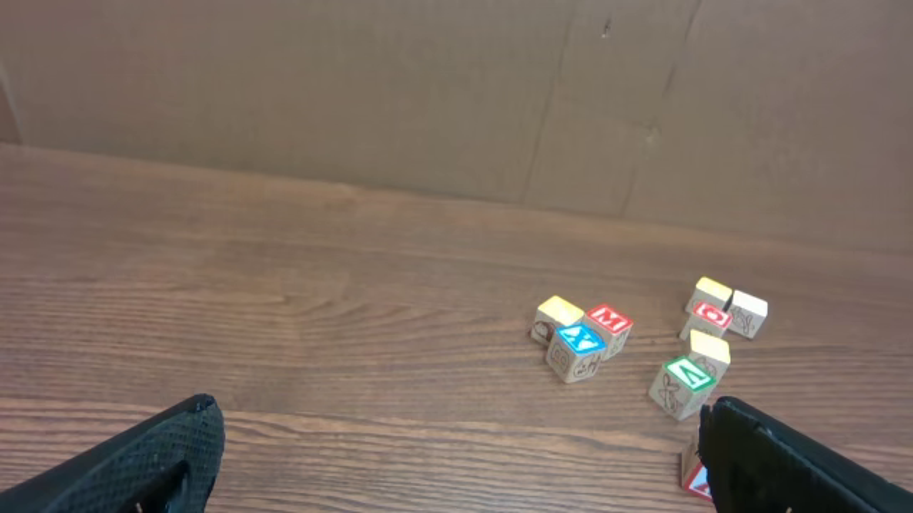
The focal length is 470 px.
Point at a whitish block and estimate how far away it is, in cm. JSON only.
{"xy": [682, 385], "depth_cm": 32.8}
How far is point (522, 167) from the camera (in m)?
0.617
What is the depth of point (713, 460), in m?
0.085
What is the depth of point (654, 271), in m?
0.531
